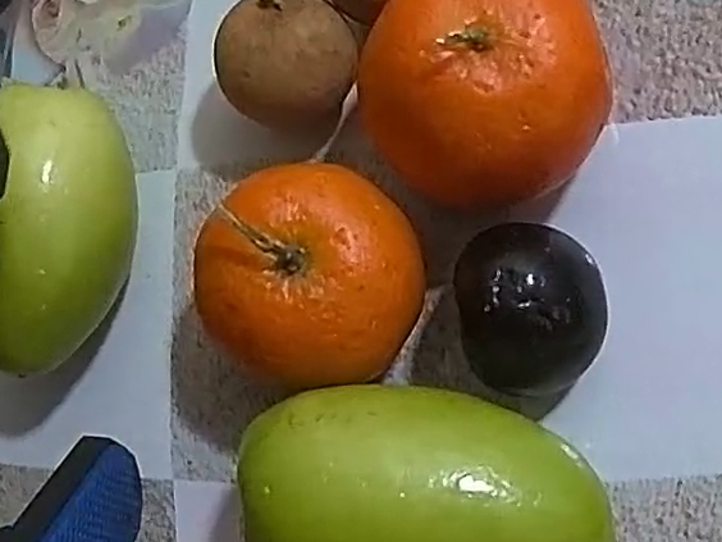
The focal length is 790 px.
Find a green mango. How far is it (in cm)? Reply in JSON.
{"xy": [425, 528], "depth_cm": 9.6}
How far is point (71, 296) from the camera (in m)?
0.125
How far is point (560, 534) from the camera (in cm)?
9.8
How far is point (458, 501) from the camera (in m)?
0.097
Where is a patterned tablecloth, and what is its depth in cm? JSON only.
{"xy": [720, 265], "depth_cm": 12.7}
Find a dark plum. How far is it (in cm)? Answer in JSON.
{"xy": [530, 291], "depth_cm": 11.1}
